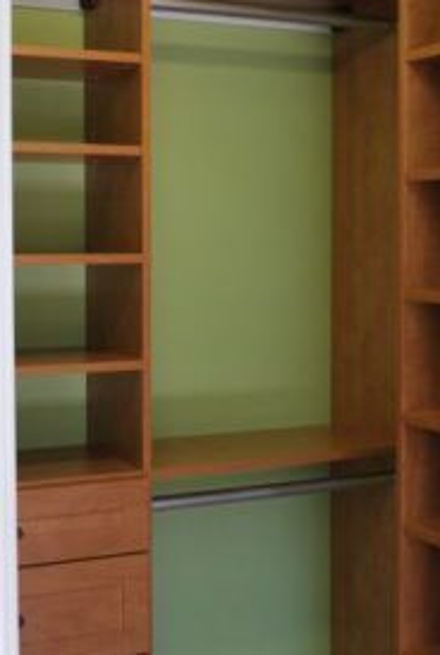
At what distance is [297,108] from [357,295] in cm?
54

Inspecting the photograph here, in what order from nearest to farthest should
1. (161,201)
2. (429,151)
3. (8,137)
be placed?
(8,137) → (429,151) → (161,201)

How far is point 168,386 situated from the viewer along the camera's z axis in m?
3.04

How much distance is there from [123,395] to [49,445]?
312 millimetres

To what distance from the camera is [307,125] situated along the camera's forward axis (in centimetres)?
316

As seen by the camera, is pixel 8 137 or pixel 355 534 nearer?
pixel 8 137

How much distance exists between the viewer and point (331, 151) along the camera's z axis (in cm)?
319

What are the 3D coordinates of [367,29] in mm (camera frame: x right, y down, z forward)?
(386, -781, 2989)

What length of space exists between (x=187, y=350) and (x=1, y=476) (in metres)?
1.59

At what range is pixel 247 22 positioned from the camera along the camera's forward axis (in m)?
3.03

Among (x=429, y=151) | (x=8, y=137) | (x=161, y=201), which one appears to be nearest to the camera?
(x=8, y=137)

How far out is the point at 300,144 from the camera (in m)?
3.15

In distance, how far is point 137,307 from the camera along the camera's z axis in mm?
2580

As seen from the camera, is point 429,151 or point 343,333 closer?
point 429,151

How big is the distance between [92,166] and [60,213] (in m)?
0.15

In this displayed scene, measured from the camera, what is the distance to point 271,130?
3.11m

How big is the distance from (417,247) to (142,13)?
31.0 inches

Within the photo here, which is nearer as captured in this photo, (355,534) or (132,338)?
(132,338)

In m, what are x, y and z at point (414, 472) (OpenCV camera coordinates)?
(0.43, 0.32, 2.53)

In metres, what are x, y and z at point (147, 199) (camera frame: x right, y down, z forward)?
(-0.16, -0.28, 2.53)

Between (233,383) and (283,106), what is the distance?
767 mm

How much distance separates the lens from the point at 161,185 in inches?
118

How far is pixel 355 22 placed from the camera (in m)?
2.95
